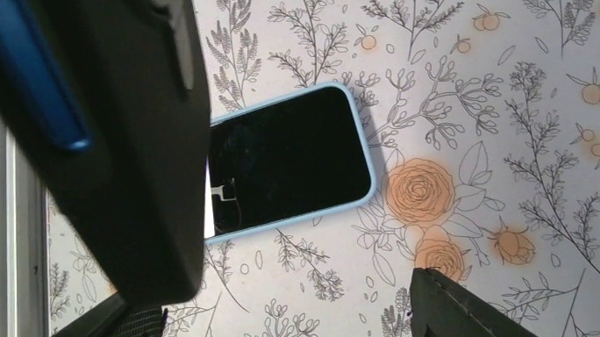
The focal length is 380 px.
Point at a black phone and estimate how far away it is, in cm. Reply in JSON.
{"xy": [289, 157], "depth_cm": 22.7}
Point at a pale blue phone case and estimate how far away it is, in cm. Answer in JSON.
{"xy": [295, 95], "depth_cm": 22.8}
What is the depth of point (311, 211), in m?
0.220
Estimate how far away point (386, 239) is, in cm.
21.9
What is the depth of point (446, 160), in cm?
21.5
